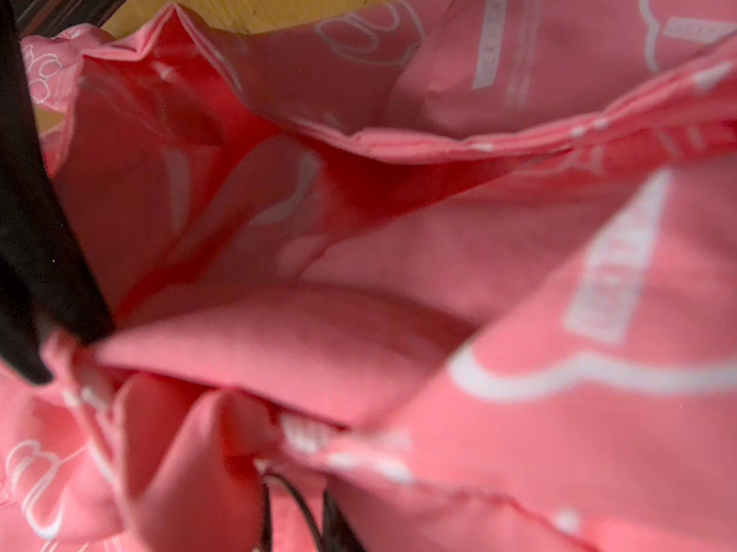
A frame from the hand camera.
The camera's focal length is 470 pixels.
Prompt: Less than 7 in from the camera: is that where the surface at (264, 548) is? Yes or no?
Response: Yes.

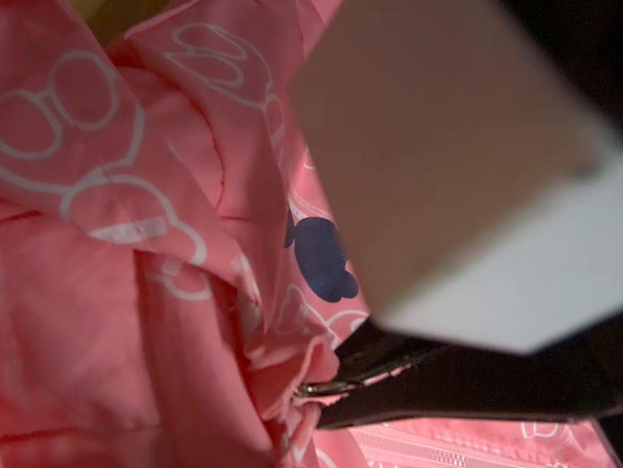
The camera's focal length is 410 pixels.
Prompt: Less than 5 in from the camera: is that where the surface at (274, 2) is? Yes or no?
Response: No.

